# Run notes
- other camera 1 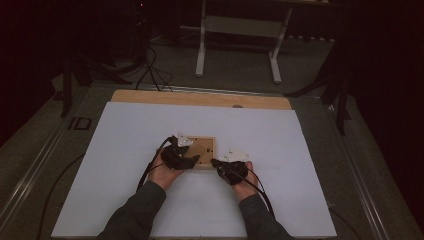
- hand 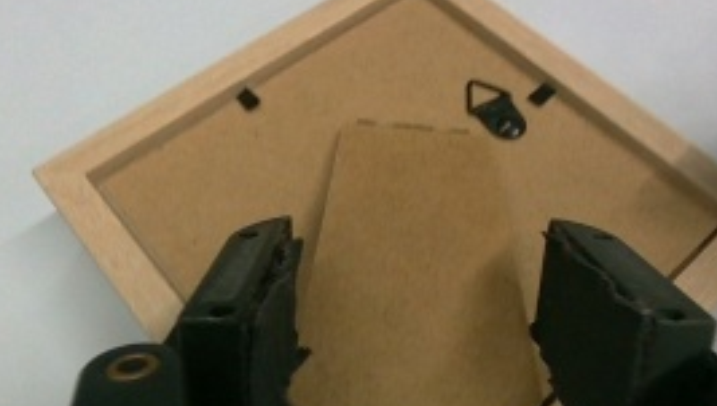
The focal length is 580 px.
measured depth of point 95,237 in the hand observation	12 cm
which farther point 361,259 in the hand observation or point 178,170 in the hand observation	point 178,170 in the hand observation
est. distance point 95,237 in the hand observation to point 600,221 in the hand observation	11 cm
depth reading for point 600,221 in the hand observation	13 cm
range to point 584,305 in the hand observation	8 cm
